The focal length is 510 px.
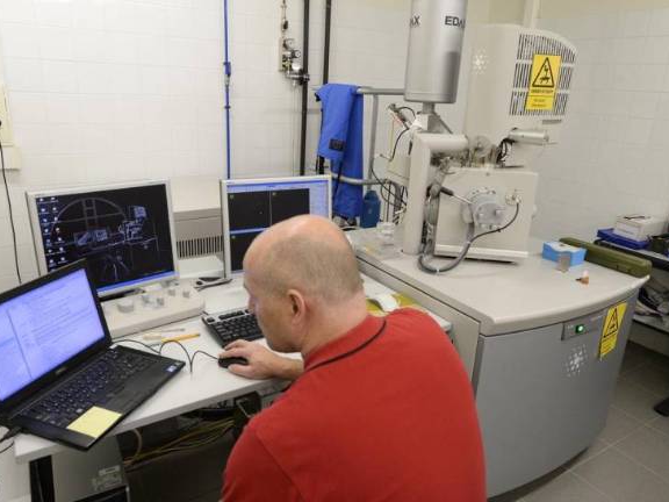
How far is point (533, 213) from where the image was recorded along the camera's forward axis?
2.12 meters

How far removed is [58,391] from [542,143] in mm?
1816

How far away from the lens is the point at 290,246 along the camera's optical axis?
3.31 feet

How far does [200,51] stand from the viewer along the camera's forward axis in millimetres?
2985

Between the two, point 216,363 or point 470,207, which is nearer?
point 216,363

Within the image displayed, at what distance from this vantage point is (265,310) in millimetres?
1038

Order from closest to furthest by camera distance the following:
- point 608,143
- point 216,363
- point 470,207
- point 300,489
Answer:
point 300,489
point 216,363
point 470,207
point 608,143

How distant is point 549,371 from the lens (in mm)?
1881

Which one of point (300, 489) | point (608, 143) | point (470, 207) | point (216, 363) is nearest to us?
point (300, 489)

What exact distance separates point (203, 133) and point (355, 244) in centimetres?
137

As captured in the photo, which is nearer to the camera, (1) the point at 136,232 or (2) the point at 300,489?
(2) the point at 300,489

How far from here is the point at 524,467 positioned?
6.57ft

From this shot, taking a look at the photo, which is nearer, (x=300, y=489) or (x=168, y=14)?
(x=300, y=489)

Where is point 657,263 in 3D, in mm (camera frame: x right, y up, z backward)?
(1758, -66, -2802)

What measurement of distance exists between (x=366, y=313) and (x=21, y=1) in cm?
253

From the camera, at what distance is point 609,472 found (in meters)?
2.27

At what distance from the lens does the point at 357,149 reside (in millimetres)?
3043

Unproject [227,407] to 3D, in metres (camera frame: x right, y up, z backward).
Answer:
(-0.51, -0.74, -2.41)

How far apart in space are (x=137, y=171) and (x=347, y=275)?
2.38 m

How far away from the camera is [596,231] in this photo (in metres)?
3.48

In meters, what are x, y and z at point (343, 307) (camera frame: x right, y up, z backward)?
(0.02, -0.11, -1.00)

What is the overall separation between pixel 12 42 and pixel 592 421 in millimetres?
3222

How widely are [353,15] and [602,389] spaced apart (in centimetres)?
271
